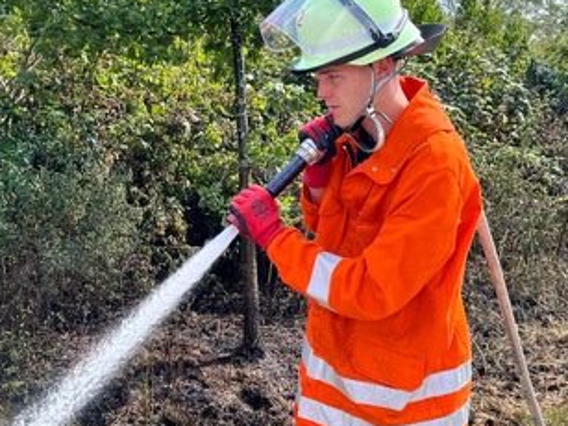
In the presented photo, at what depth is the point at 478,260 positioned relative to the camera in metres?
8.36

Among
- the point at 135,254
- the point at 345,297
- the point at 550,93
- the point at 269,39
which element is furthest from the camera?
the point at 550,93

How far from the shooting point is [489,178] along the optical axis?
815 cm

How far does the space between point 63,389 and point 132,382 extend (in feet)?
1.36

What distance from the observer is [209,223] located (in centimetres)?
724

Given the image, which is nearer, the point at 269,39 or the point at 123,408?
the point at 269,39

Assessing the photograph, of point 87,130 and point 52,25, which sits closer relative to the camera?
point 52,25

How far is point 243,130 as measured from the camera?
19.5 ft

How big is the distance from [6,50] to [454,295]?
4.96 metres

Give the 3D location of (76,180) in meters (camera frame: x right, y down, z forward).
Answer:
(-1.29, -0.20, 5.59)

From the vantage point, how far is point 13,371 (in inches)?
205

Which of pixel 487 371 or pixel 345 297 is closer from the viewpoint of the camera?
pixel 345 297

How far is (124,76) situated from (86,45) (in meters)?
1.25

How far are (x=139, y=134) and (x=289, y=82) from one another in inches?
45.9

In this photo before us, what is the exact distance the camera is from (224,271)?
7.30 metres

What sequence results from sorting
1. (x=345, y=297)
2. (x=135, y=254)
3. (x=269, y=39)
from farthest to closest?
1. (x=135, y=254)
2. (x=269, y=39)
3. (x=345, y=297)

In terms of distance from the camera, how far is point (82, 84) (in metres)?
6.45

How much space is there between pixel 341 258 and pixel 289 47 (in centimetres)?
67

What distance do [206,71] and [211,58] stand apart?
0.54 metres

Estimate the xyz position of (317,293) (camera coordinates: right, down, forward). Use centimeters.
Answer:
(9, 21, 233)

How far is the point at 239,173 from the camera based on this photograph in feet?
20.1

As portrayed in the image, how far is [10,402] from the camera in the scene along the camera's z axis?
16.7 feet

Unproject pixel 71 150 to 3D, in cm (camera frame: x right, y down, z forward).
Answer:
(-143, -41, 605)
